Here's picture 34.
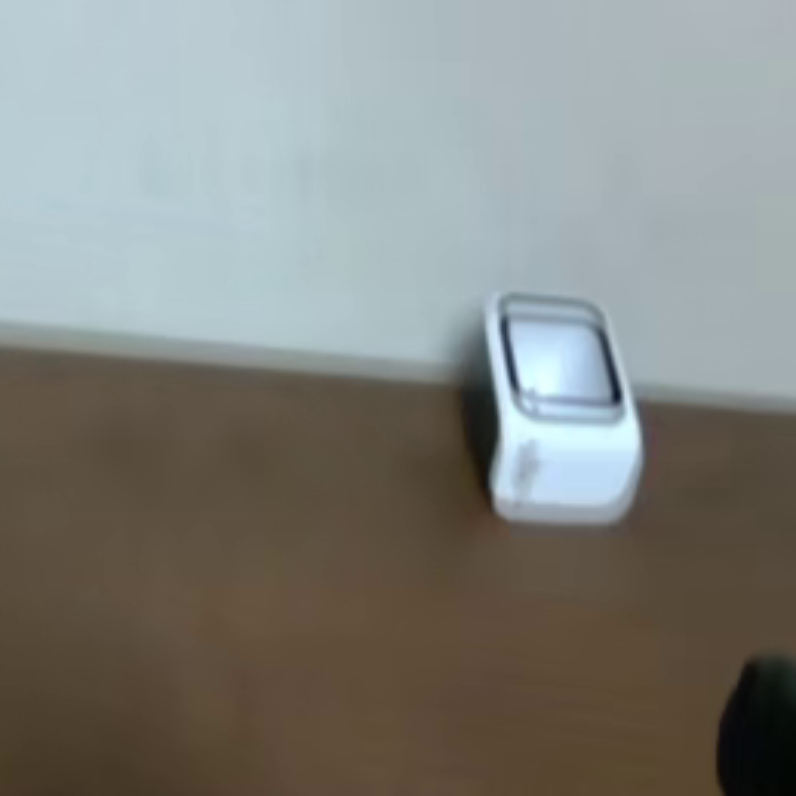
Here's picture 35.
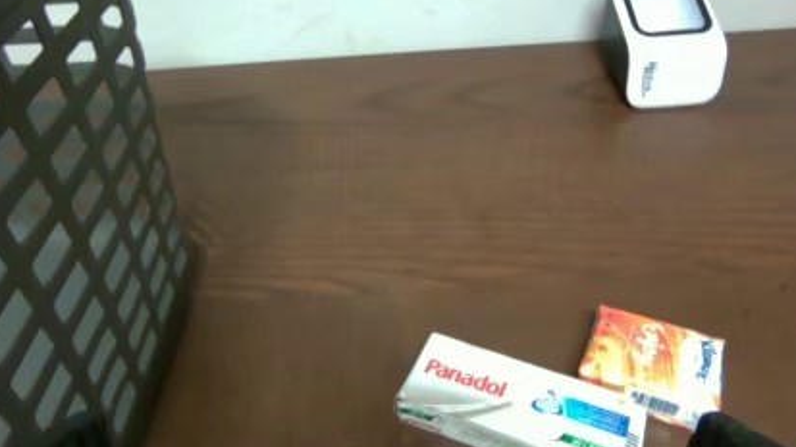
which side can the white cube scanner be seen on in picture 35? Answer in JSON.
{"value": "right"}
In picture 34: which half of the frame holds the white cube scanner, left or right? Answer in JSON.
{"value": "right"}
